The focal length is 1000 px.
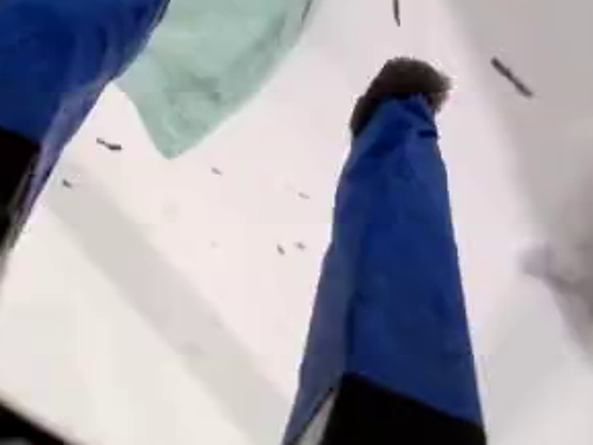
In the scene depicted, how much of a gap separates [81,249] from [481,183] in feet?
0.566

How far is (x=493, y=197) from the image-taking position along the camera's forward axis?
0.316 meters

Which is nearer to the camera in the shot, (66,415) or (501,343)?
(501,343)

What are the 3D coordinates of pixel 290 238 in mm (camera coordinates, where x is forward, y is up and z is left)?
(360, -6, 2)

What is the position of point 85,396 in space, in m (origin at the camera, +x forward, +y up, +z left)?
(0.452, -0.076, 0.092)

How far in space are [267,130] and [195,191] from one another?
0.044 meters

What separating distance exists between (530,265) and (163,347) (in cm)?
16.4

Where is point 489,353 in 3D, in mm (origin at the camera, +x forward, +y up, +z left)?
(348, -45, -67)

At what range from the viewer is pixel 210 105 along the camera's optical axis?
1.131 feet

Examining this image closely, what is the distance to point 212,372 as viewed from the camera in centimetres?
41.2

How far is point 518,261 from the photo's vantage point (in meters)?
0.324

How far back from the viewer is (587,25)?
10.78 inches

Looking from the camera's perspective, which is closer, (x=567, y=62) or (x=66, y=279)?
(x=567, y=62)

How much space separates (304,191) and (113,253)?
3.74 inches

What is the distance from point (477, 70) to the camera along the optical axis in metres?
0.296

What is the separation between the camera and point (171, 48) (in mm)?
337

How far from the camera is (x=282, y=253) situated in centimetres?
36.6

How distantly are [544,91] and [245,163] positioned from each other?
0.111m

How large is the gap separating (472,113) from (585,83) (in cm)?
3.6

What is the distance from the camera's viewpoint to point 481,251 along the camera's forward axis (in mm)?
328
